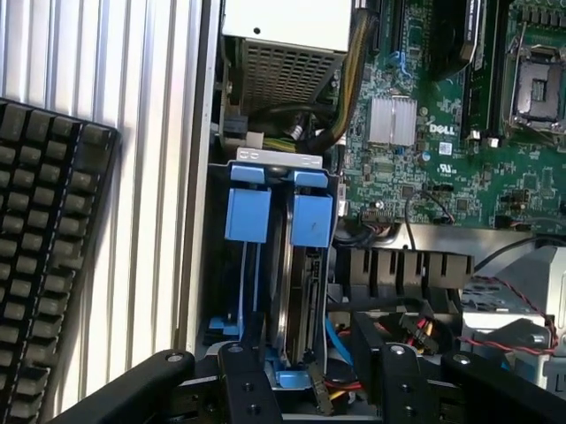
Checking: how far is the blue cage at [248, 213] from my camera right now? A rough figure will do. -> Approx. 18 centimetres.
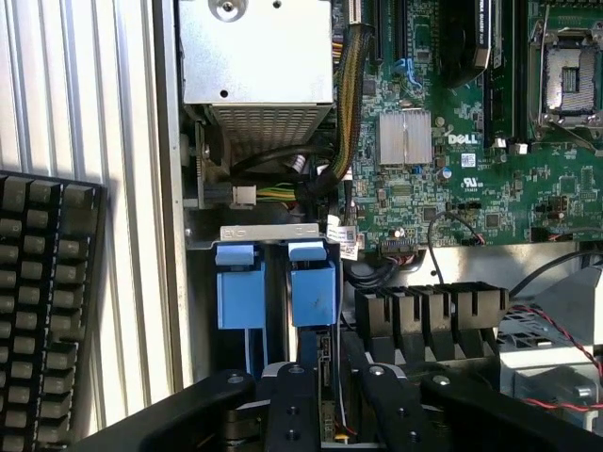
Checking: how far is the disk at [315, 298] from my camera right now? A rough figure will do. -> Approx. 17 centimetres.
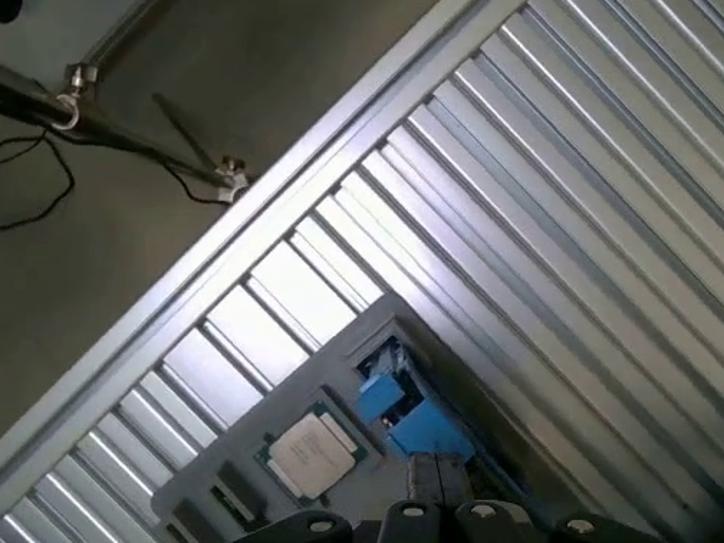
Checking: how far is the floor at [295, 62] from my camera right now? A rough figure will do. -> Approx. 117 centimetres.
